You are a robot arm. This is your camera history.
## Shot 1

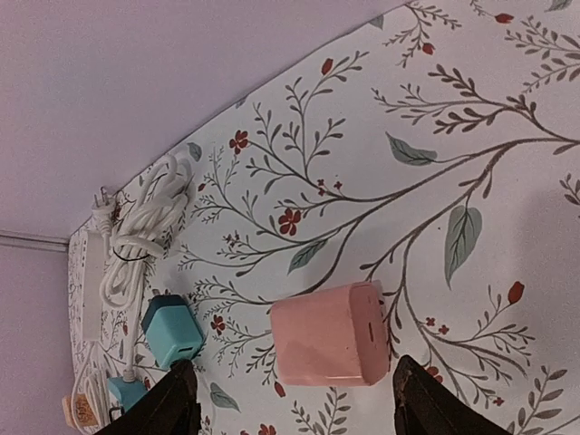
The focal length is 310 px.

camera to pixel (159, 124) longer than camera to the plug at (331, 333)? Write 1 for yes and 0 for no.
1
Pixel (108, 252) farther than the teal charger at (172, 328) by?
Approximately 165 millimeters
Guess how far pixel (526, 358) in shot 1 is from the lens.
Approximately 85 millimeters
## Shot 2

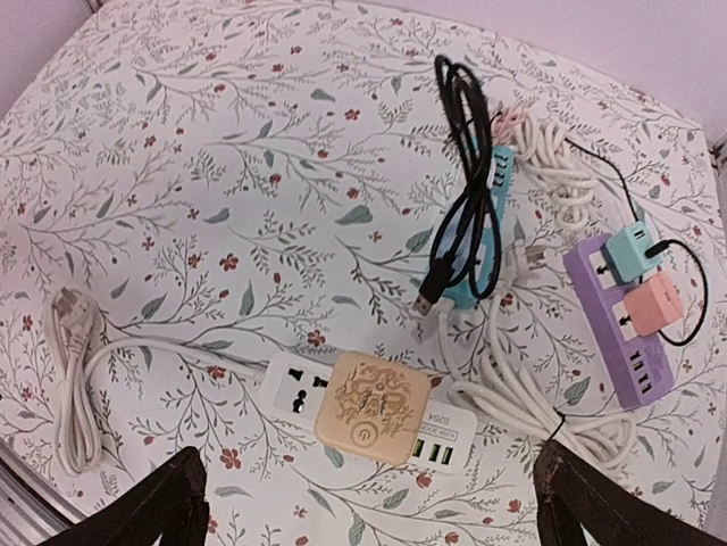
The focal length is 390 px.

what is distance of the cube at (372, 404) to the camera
Approximately 204 millimeters
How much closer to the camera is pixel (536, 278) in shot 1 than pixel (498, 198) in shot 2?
232 millimeters
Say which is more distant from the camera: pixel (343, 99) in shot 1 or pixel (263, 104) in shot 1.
Pixel (263, 104) in shot 1
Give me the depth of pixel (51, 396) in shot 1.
Approximately 467 millimeters
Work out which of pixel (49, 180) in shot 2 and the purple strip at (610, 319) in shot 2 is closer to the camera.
The purple strip at (610, 319) in shot 2
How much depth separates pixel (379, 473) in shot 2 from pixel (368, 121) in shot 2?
Approximately 117 millimeters
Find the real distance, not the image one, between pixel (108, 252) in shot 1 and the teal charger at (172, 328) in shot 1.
Approximately 232 millimeters
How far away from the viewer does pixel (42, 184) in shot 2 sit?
Approximately 370 millimeters
